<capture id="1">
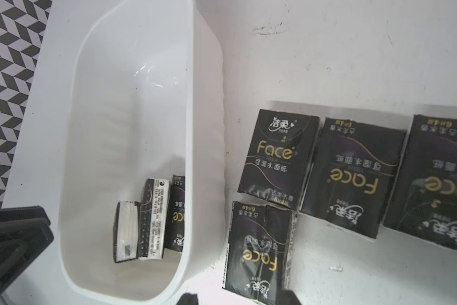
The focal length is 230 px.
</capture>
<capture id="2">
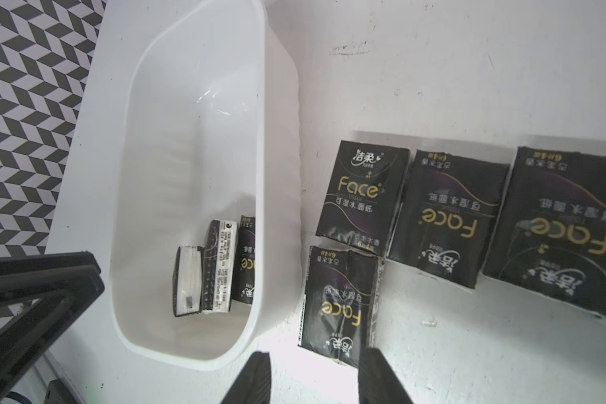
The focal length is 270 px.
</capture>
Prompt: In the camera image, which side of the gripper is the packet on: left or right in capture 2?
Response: right

